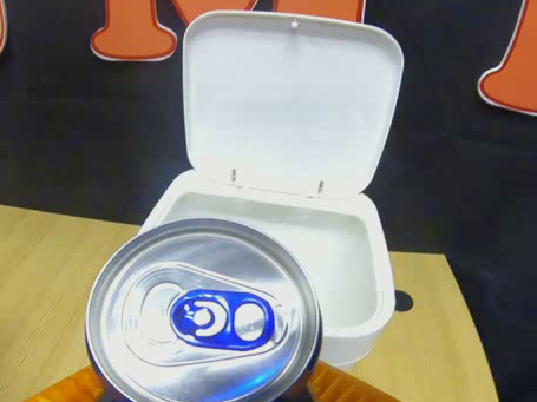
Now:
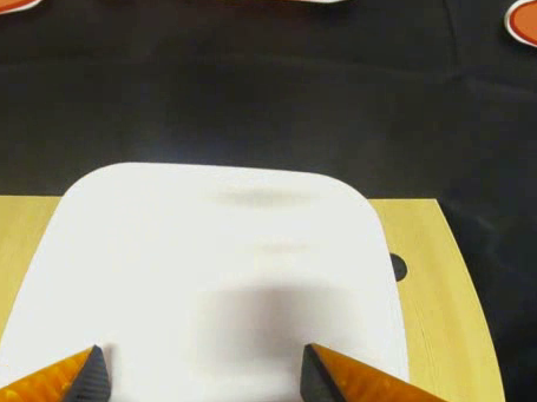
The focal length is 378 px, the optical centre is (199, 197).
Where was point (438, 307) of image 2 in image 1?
[440, 337]
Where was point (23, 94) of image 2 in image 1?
[133, 126]
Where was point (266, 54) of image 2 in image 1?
hidden
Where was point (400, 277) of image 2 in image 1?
[403, 309]
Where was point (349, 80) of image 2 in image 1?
hidden
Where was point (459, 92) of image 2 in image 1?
[450, 149]
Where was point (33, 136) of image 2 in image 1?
[128, 162]
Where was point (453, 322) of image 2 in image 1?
[453, 350]
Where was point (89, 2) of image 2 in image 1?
hidden
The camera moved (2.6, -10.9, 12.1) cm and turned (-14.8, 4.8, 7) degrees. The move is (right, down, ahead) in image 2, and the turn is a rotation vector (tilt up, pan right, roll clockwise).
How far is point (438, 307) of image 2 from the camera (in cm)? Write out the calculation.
Match in image 1: (440, 337)
Lens distortion: too large to triangulate
Depth by eye ≈ 46.4 cm
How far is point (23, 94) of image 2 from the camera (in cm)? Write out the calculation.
Match in image 1: (133, 126)
Lens distortion: too large to triangulate
Depth by eye ≈ 34.9 cm
